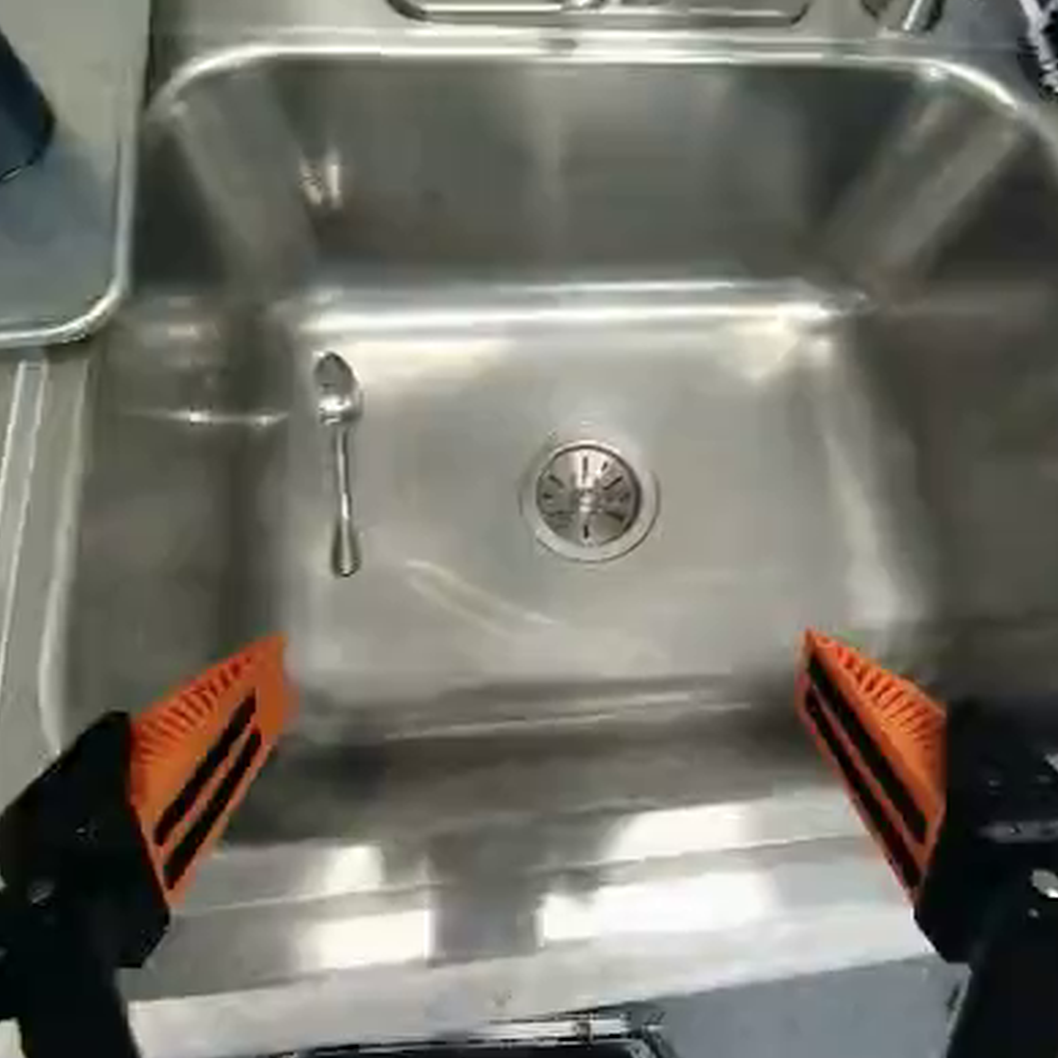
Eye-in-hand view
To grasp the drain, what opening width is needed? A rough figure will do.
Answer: 10 centimeters.
